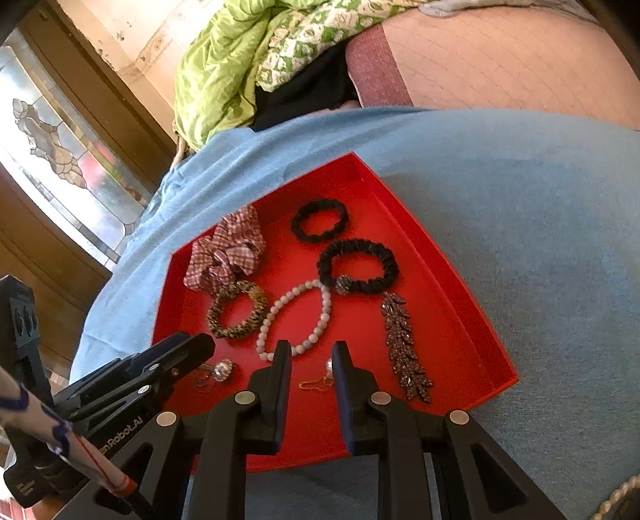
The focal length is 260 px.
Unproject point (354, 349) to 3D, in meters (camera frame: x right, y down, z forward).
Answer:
(0.022, 0.055, 0.153)

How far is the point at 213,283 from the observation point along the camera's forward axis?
0.23 metres

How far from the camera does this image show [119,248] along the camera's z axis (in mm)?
779

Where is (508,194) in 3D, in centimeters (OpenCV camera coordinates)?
(16.2, -6.0, 17.3)

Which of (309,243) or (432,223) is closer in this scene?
(432,223)

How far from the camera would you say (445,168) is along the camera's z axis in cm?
22.6

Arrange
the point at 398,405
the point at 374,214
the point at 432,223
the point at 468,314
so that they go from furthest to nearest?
the point at 374,214 > the point at 432,223 > the point at 468,314 > the point at 398,405

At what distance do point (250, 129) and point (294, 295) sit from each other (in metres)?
0.45

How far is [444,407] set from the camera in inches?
4.25

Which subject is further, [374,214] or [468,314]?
[374,214]

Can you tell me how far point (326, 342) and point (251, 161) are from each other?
34.6cm

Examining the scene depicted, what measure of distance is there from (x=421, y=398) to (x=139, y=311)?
360mm

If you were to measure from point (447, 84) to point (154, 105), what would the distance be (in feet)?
3.65

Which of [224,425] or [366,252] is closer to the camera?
[224,425]

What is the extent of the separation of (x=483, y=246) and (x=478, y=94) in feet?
1.06

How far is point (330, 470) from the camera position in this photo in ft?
0.36

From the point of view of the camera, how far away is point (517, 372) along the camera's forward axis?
10.0 cm

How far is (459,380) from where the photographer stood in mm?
114

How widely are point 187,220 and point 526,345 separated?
0.46m

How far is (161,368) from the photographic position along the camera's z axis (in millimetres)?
117

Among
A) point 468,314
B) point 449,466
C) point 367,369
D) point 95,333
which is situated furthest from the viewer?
point 95,333

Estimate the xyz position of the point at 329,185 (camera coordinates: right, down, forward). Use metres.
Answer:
(0.011, -0.079, 0.263)

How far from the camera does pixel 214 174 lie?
42.0 centimetres
